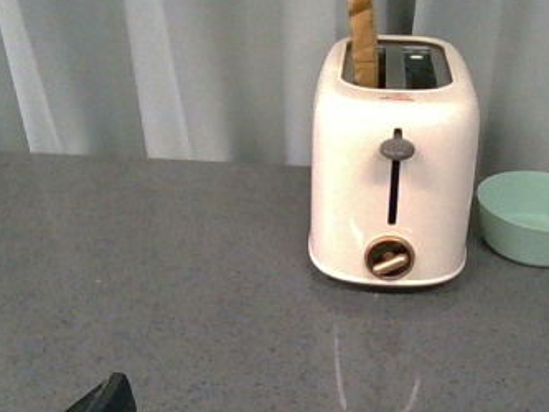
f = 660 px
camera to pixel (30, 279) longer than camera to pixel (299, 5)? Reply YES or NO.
NO.
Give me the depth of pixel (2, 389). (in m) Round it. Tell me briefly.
The image puts pixel (2, 389) at a depth of 0.46 meters.
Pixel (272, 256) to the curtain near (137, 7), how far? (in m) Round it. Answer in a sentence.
As the crow flies, pixel (272, 256) to the curtain near (137, 7) is 0.31 meters.
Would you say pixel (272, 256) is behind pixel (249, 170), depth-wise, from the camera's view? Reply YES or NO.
NO.
